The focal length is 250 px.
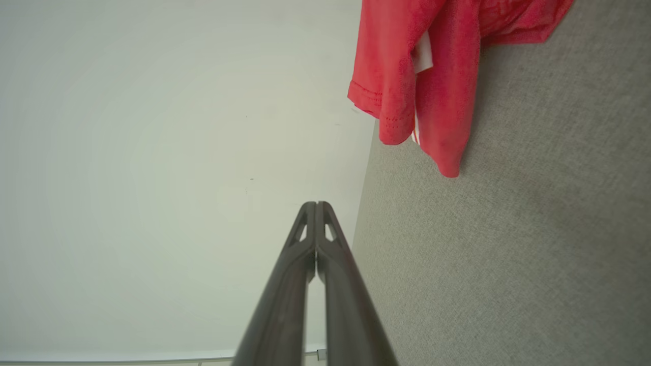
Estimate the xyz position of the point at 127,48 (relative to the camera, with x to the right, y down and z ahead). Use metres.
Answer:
(-0.369, -0.252, 0.452)

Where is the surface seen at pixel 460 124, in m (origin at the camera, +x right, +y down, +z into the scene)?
(0.081, -0.035, 0.150)

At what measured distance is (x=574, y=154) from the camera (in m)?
0.11

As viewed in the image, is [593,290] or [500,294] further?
[500,294]

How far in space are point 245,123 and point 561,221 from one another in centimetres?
54.2

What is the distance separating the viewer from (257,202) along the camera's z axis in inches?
25.84

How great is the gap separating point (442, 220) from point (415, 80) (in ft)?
0.37

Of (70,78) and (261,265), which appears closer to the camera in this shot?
(70,78)

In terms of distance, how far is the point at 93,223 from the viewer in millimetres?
649

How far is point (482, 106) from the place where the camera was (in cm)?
15.7

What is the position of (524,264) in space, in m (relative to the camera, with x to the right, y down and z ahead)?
(0.107, 0.044, 0.131)

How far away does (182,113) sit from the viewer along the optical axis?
20.83 inches

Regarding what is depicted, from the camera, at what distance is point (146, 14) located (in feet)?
1.40

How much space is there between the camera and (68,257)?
2.284 ft

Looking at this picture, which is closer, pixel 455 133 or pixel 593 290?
pixel 593 290

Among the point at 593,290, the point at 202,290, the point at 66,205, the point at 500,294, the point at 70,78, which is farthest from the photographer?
the point at 202,290

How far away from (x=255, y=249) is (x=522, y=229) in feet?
2.31

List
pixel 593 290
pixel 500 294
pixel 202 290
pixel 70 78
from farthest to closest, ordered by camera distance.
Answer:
pixel 202 290
pixel 70 78
pixel 500 294
pixel 593 290

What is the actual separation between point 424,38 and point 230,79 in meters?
0.46

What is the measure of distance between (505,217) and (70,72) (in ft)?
2.34

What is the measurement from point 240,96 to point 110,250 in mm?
613

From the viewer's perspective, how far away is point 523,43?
129mm

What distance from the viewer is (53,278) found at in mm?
693
